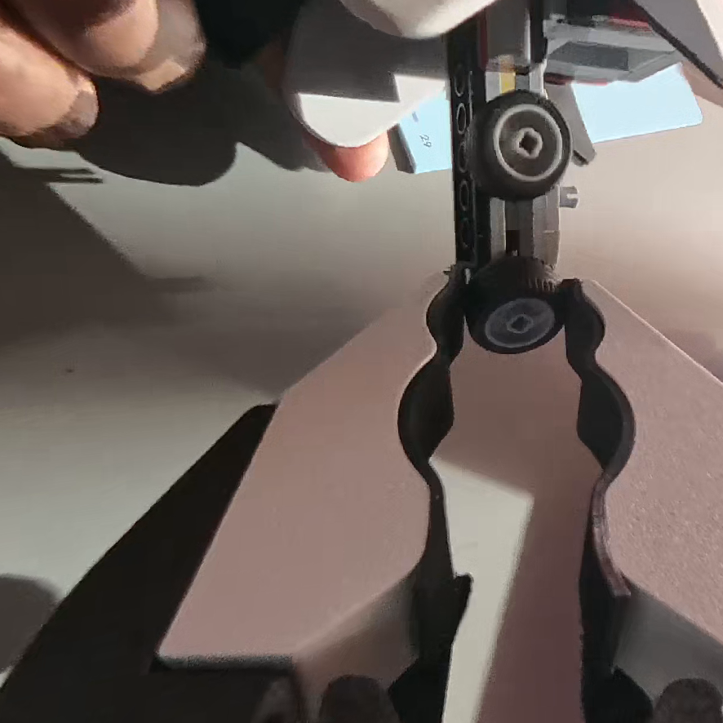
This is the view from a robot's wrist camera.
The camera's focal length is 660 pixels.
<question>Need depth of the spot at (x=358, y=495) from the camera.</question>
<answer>I'd estimate 8.4 centimetres.</answer>
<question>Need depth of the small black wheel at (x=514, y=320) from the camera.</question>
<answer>I'd estimate 13.0 centimetres.</answer>
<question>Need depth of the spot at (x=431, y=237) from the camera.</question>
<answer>I'd estimate 18.2 centimetres.</answer>
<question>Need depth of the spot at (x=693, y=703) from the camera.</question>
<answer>I'd estimate 5.5 centimetres.</answer>
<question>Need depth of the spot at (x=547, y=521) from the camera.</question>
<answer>I'd estimate 17.6 centimetres.</answer>
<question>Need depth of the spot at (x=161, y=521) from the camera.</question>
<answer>I'd estimate 8.5 centimetres.</answer>
